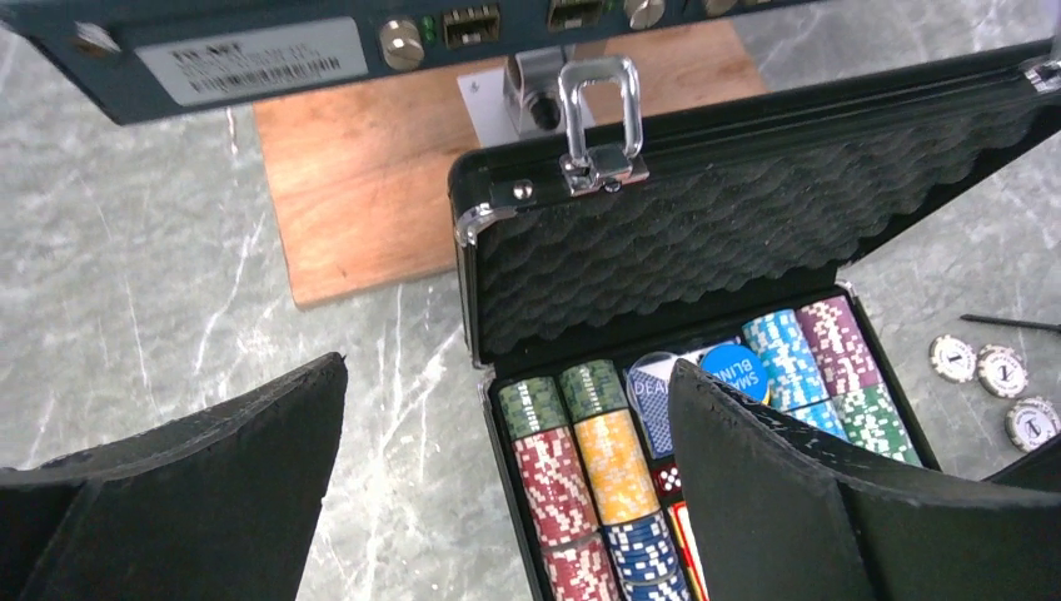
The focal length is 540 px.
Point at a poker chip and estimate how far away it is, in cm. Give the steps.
Location: (952, 356)
Opposite edges: (930, 348), (975, 370)
Apparent size = √((975 - 930)² + (370 - 348)²) = 50 px
True size ≈ 4.0 cm
Depth = focal length · true size / apparent size = 540 · 4.0 / 50 = 43.2 cm
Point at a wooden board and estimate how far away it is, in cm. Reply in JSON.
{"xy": [363, 143], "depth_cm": 44.2}
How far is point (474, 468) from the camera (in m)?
0.38
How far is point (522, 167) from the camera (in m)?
0.18
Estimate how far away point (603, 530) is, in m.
0.35
